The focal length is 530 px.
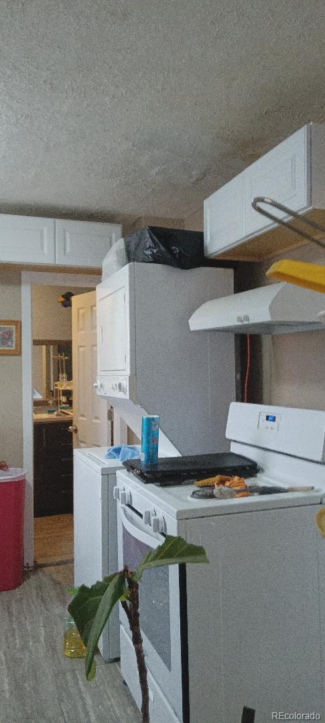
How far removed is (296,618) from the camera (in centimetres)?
181

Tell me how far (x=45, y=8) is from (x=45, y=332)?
4182 mm

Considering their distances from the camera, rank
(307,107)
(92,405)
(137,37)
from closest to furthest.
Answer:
(137,37)
(307,107)
(92,405)

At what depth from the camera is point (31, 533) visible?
3.78m

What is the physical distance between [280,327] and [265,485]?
80 cm

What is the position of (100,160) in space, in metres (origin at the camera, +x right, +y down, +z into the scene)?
(-0.32, -1.02, 2.70)

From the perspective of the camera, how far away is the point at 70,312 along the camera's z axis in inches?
222

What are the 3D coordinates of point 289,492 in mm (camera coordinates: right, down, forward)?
(462, 476, 1929)

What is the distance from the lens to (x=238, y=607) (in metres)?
1.74

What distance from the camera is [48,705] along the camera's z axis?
2236 mm

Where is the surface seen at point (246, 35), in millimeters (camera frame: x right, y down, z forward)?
(273, -1058, 1720)

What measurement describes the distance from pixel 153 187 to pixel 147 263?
0.63 m

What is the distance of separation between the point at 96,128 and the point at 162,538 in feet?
5.74

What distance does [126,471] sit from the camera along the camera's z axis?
237 cm

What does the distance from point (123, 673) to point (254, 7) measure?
2.60 meters

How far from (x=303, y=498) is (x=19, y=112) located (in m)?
1.89

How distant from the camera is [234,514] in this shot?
1760mm

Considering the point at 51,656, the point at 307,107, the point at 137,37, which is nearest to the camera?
the point at 137,37

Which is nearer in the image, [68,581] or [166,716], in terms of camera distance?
[166,716]

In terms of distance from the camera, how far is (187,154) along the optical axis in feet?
8.68

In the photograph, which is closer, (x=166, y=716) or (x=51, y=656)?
(x=166, y=716)

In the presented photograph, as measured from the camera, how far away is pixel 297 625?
71.4 inches

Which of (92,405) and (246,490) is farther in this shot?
(92,405)
